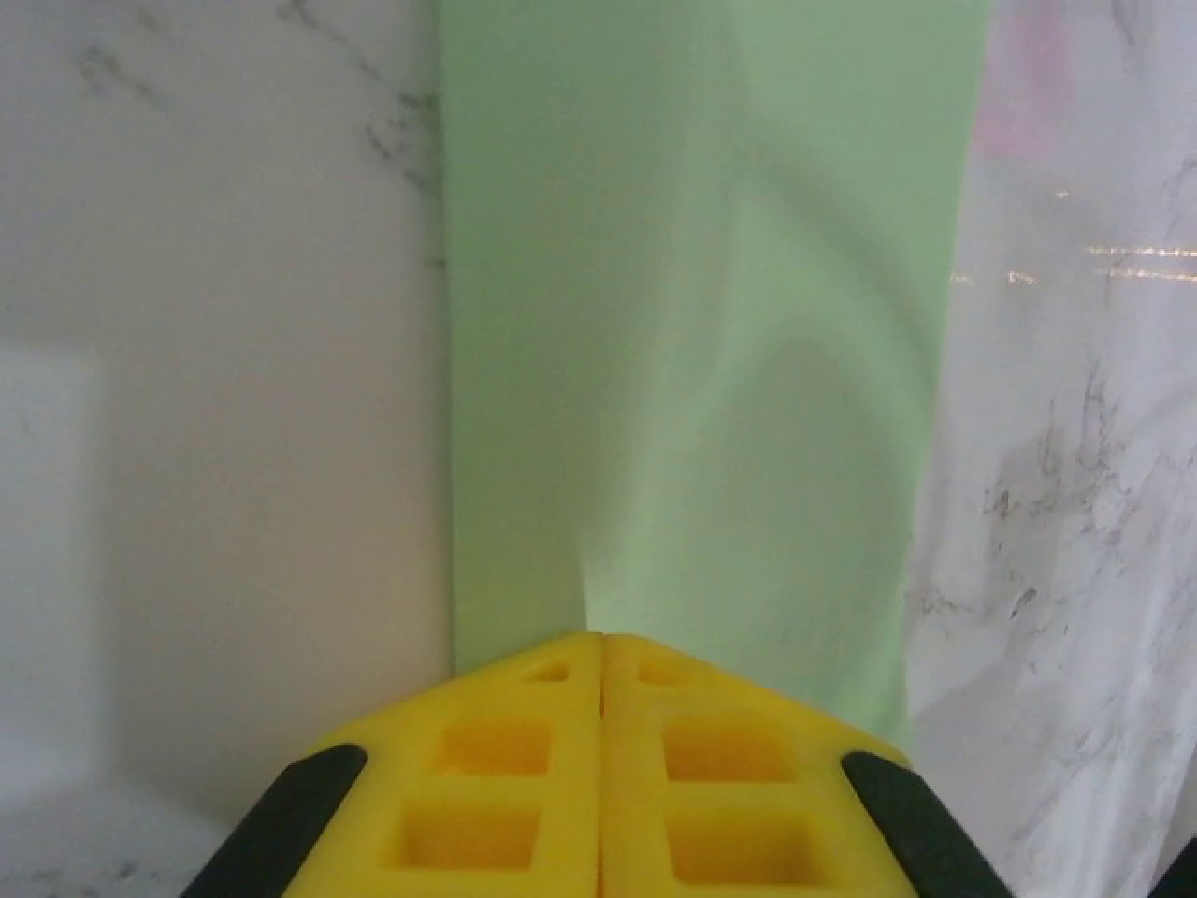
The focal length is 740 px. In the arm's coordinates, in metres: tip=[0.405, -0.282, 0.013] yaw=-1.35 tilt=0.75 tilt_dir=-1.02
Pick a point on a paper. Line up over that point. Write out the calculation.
Paper: pixel (711, 339)
Where the gripper would land: (600, 672)
Error right in the image: about 0.018 m
Error up in the image: about 0.042 m
Image right, in the arm's axes = (cos(yaw), sin(yaw)) = (cos(-1.35), sin(-1.35)) = (0.219, -0.976)
Image up, in the arm's axes = (-sin(yaw), cos(yaw)) = (0.976, 0.219)
Move = error right * image right + error up * image up = 0.018 * (0.219, -0.976) + 0.042 * (0.976, 0.219) = (0.045, -0.008) m
Goal = tip + move = (0.405, -0.282) + (0.045, -0.008) = (0.450, -0.290) m
Distance to move = sqrt(0.045^2 + (-0.008)^2) = 0.046 m
Lined up before moving (within 0.02 m)? 0.046 >= 0.02, so no
